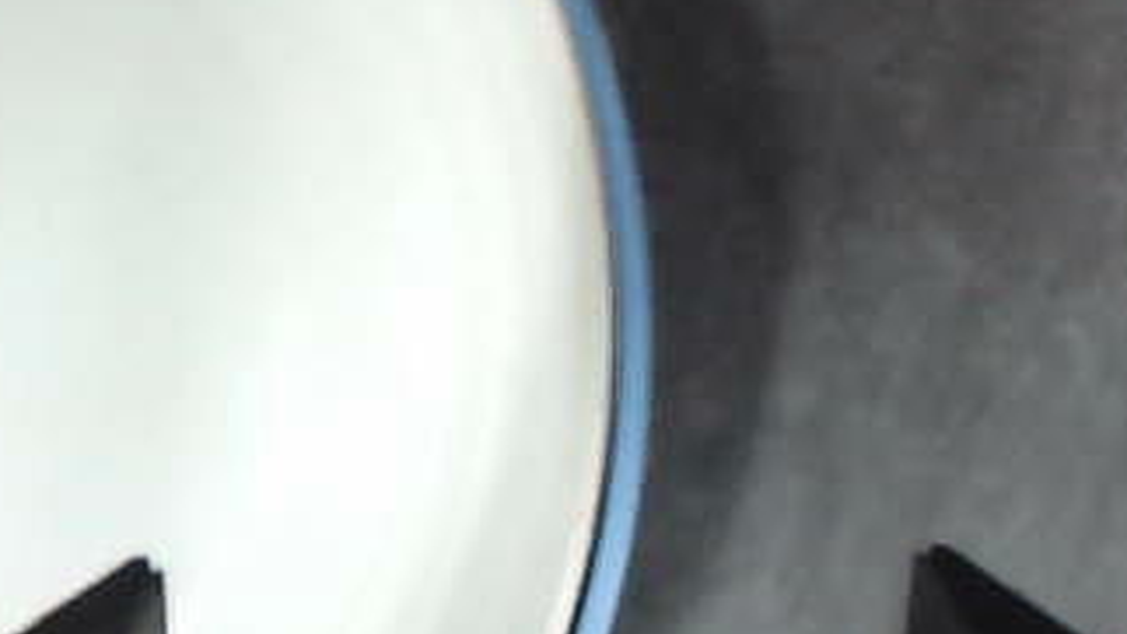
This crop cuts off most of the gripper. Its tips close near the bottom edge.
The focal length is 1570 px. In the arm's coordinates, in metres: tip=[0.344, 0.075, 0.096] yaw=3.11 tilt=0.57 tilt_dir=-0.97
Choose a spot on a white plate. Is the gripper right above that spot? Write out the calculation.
White plate: pixel (12, 127)
Going straight down, the gripper lands at: (745, 521)
Offset right in the picture ≈ -0.098 m
Offset up in the picture ≈ 0.049 m
Picture right, in the arm's axes = (cos(yaw), sin(yaw)) = (cos(3.11), sin(3.11)) = (-1.000, 0.032)
Picture up, in the arm's axes = (-sin(yaw), cos(yaw)) = (-0.032, -1.000)
Move = offset right · picture right + offset up · picture up = -0.098 · (-1.000, 0.032) + 0.049 · (-0.032, -1.000) = (0.096, -0.052) m
New position = tip + move = (0.344, 0.075) + (0.096, -0.052) = (0.440, 0.023) m
Distance to move = √(0.096² + (-0.052)²) = 0.109 m
Lined up (within 0.02 m)? 0.109 ≥ 0.02, so no
